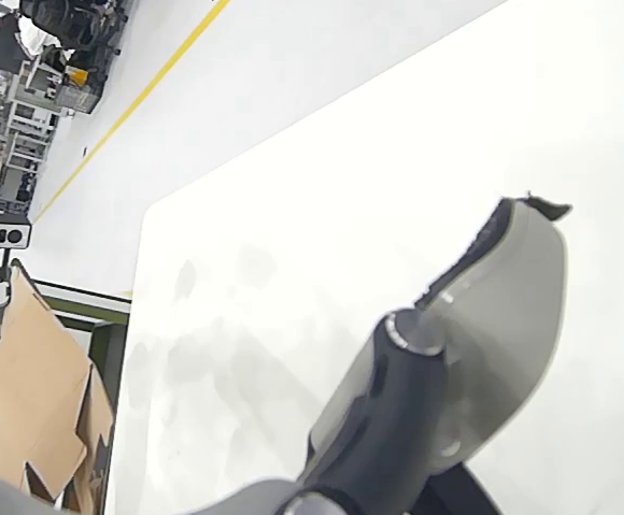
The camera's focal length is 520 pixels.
Prompt: I'd like the distance from the camera to the surface at (x=72, y=469).
Response: around 12.0 in

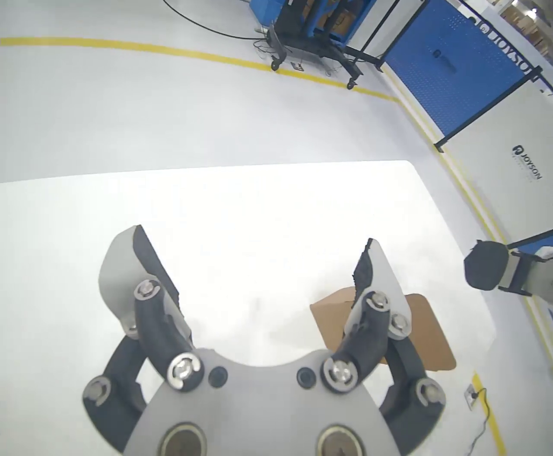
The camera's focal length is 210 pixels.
Prompt: I'd like the distance from the camera to the surface at (x=65, y=263).
Response: around 8.7 in

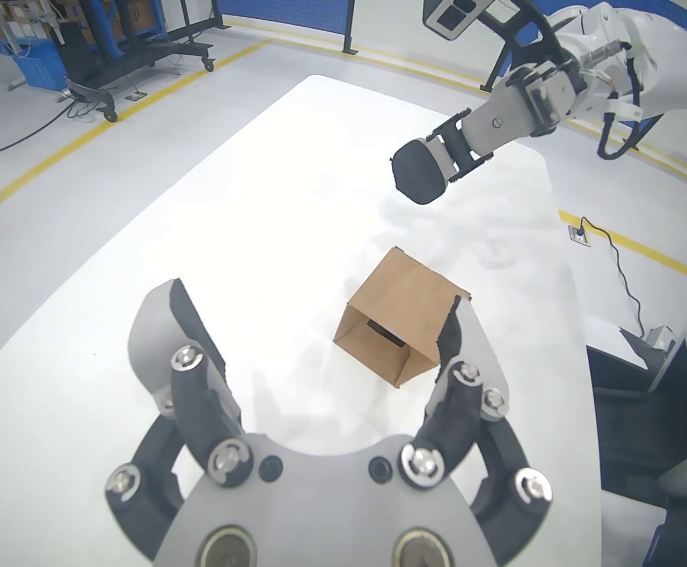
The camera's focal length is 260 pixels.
Prompt: I'd like the distance from the camera to the carton at (x=403, y=321).
Response: around 7.6 in

